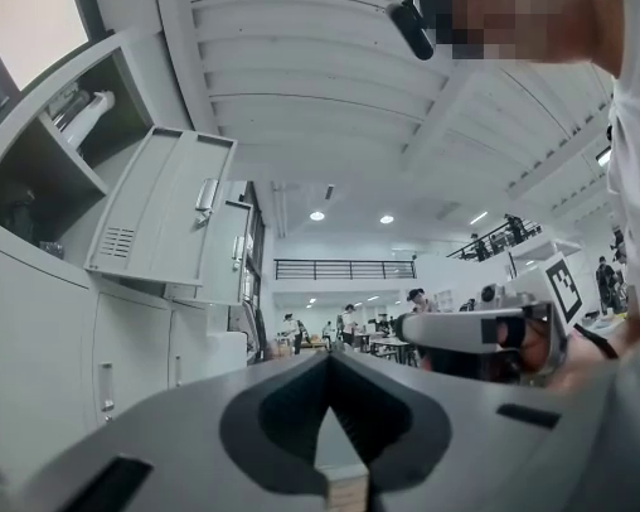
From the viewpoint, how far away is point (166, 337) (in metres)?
0.480

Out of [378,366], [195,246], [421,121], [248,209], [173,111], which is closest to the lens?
[378,366]

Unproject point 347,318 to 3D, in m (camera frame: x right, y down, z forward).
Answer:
(0.720, 1.675, 4.906)

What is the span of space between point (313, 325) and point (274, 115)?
209.81 inches

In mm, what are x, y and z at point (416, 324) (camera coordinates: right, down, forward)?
(69, 50, 123)

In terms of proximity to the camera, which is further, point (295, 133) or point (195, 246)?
point (295, 133)

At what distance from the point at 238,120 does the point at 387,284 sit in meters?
5.767

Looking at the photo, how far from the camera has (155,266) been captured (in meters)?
0.310

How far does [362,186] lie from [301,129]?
0.847 meters

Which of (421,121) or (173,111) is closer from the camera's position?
(173,111)

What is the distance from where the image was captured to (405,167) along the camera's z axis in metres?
1.742

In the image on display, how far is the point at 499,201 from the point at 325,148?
2.627 m

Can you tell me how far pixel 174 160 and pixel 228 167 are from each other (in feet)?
0.466

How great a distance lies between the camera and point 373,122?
56.13 inches

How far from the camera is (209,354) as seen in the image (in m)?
0.775

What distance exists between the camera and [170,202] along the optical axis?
36.2 centimetres

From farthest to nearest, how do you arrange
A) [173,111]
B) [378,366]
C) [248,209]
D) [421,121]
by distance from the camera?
[421,121] → [173,111] → [248,209] → [378,366]

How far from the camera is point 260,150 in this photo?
1.626m

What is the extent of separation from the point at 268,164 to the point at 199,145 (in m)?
1.250

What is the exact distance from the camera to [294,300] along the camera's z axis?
18.952ft

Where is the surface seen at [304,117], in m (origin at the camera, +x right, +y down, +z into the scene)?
(-0.138, -1.153, 1.388)

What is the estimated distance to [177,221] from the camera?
0.357 m

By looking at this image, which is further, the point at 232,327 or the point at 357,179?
the point at 232,327
